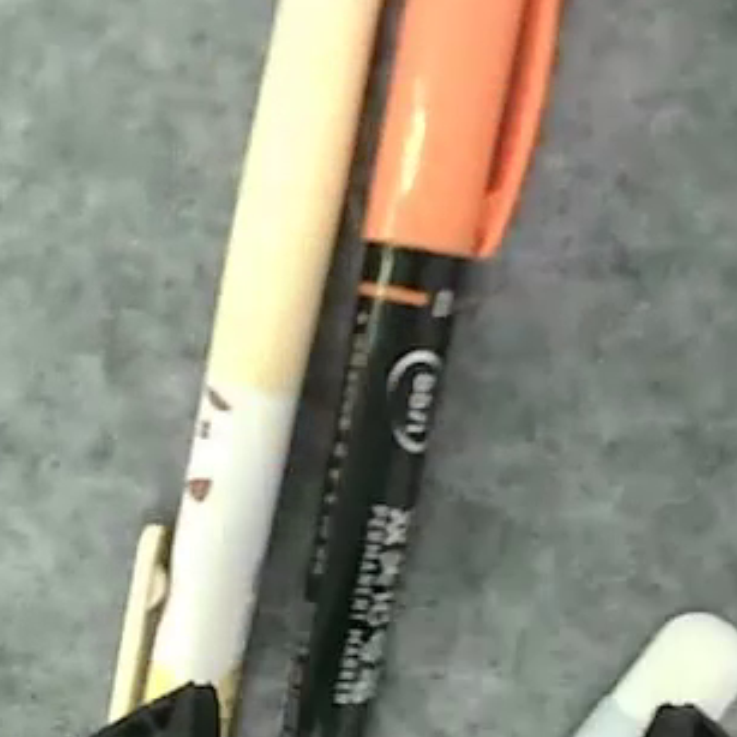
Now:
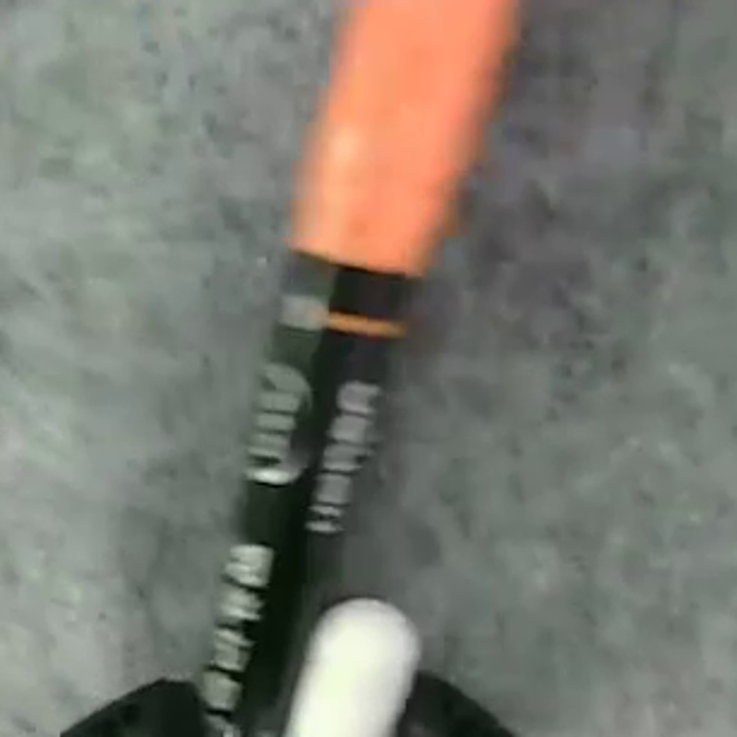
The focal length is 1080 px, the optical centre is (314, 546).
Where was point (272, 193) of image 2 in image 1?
[670, 241]
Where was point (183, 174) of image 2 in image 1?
[595, 215]
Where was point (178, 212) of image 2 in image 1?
[583, 248]
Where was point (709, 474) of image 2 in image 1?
out of view
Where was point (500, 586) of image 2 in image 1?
out of view
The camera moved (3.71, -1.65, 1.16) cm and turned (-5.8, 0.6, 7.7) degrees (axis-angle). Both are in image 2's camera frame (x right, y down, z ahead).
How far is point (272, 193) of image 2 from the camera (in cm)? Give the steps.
Same point in image 1: (670, 241)
Lens distortion: small
With the camera's turn undone = (670, 241) rotated by (5.8, -0.6, -7.7) degrees = (617, 74)
Parallax in x = 617 − 272 = 345 px
Pixels from centre = 617 − 314 = 303 px
Depth = (focal length × move right − pixels from centre × move ahead) / parallax = (1080 × 3.71 − 303 × 1.16) / 345 = (4006.8 − 351.48) / 345 = 3655.32 / 345 = 10.6 cm
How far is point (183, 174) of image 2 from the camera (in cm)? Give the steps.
Same point in image 1: (595, 215)
Lens distortion: small
With the camera's turn undone = (595, 215) rotated by (5.8, -0.6, -7.7) degrees = (538, 57)
Parallax in x = 538 − 183 = 355 px
Pixels from centre = 538 − 314 = 224 px
Depth = (focal length × move right − pixels from centre × move ahead) / parallax = (1080 × 3.71 − 224 × 1.16) / 355 = (4006.8 − 259.84) / 355 = 3746.96 / 355 = 10.6 cm
